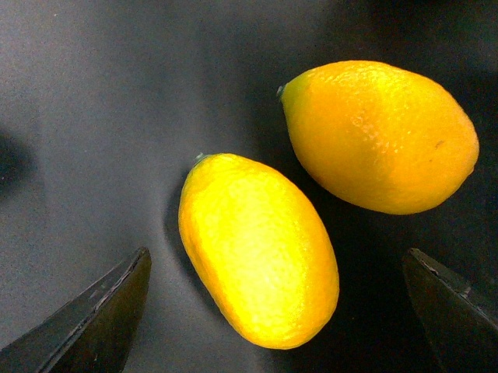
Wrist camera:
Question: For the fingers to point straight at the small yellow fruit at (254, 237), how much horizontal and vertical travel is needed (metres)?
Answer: 0.006 m left / 0.003 m up.

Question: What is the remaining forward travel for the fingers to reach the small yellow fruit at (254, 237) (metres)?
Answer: 0.008 m.

